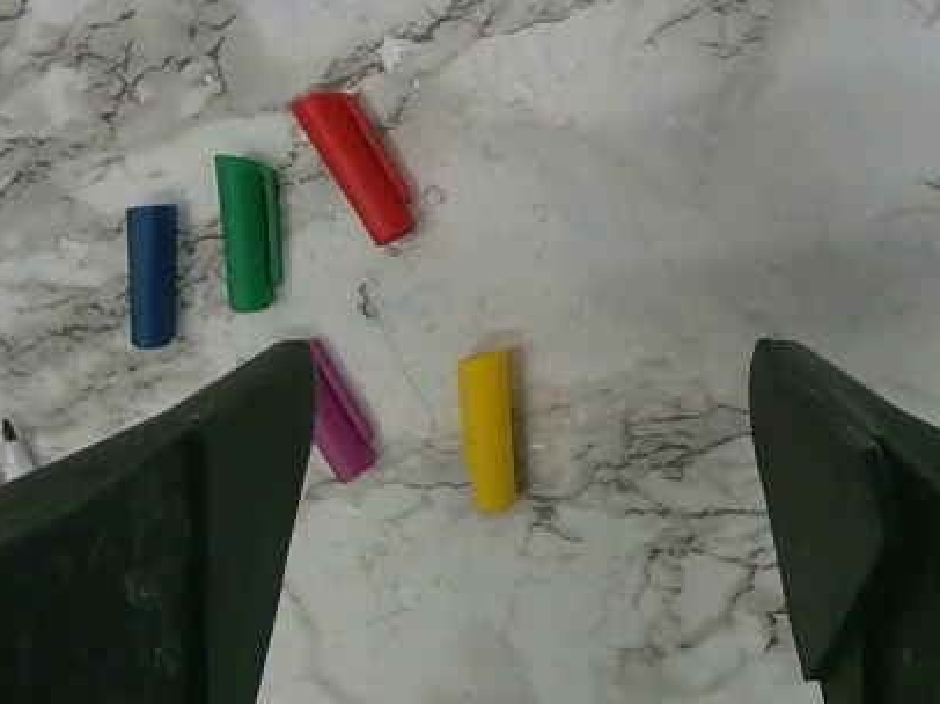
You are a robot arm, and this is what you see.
- If the photo is rotated 90 degrees clockwise, which ends up farther right: the red cap at pixel (334, 123) or the purple cap at pixel (341, 427)?
- the red cap
- Which way would a fan aimed from the blue cap at pixel (149, 223) at the purple cap at pixel (341, 427) push the air, right or left as seen by the camera?
- right
- After rotating the image a quarter turn to the left, would the blue cap at pixel (149, 223) sit below or above the red cap at pixel (334, 123)?
- below
- Tearing strips off a print of this image starting at its top, which of the purple cap at pixel (341, 427) or the red cap at pixel (334, 123) is torn away first?
- the red cap
